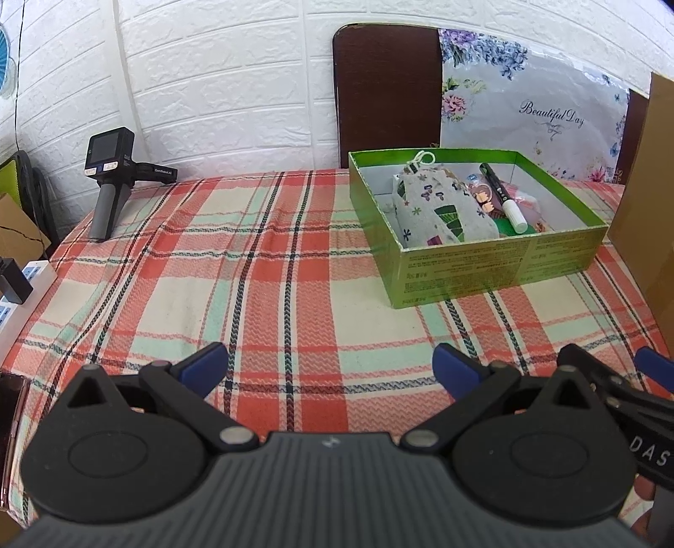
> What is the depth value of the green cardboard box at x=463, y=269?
9.9 inches, roughly.
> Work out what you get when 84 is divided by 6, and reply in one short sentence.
84 divided by 6 is 14.
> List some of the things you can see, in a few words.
Plaid tablecloth, open box, pouch, marker, handheld device, chair.
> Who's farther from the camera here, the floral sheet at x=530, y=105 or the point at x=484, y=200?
The floral sheet, it's more distant.
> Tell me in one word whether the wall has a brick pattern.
Yes
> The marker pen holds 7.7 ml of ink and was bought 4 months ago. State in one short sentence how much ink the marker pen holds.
The marker pen holds 7.7 ml of ink.
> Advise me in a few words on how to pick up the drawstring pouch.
Pinch the fabric gently from above.
